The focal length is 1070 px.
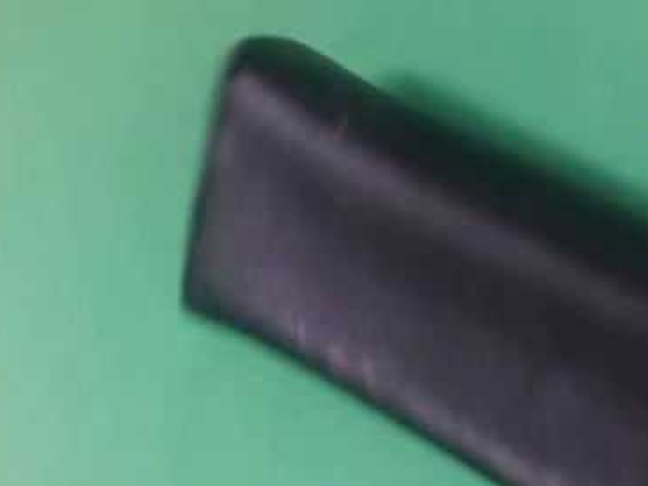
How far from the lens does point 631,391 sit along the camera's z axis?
0.210 meters

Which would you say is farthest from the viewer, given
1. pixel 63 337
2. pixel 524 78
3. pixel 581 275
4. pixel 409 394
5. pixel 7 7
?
pixel 7 7

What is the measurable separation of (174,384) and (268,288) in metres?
0.056

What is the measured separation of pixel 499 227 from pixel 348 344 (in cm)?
4.5

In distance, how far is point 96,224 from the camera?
308mm

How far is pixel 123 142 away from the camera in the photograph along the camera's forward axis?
31.0 cm

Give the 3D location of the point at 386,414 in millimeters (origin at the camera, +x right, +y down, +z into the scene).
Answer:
(14, 39, 241)

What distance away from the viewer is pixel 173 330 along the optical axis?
0.293m

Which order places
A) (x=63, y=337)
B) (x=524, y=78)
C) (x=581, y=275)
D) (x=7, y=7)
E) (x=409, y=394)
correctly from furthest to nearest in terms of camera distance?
(x=7, y=7)
(x=63, y=337)
(x=524, y=78)
(x=409, y=394)
(x=581, y=275)

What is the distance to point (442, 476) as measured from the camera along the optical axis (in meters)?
0.257

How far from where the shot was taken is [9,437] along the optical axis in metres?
0.305

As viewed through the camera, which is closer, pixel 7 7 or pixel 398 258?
pixel 398 258

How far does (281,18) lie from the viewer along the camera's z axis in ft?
0.981

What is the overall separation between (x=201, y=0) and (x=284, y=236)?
98mm

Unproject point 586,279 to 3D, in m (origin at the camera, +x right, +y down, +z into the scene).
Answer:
(0.053, 0.007, 0.212)

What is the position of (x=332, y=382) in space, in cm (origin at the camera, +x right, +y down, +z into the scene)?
(0.2, 3.2, 24.8)

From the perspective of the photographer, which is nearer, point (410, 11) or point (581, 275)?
point (581, 275)

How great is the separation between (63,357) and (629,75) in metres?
0.170

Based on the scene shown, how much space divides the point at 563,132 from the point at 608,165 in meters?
0.014

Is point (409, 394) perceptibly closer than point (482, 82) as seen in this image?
Yes

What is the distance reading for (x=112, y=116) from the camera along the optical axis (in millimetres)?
313

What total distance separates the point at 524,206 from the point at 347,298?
45mm

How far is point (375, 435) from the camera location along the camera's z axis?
0.871ft
